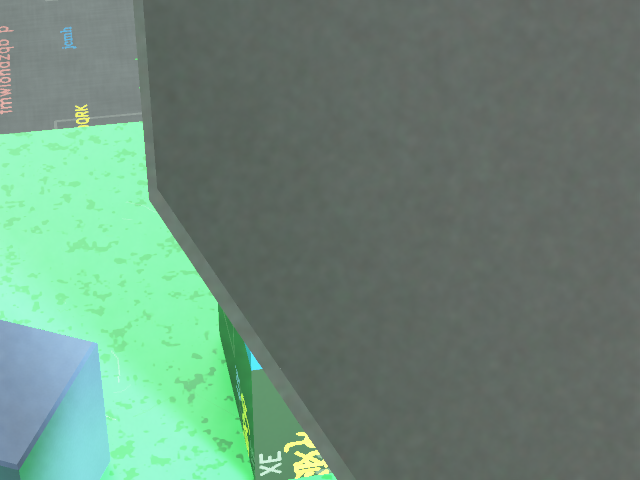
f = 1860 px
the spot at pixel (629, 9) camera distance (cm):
26.3
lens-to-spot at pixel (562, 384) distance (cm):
31.9
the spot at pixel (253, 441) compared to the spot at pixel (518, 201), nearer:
spot at pixel (518, 201)
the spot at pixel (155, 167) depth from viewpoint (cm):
51.3
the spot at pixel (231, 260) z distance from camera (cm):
47.2
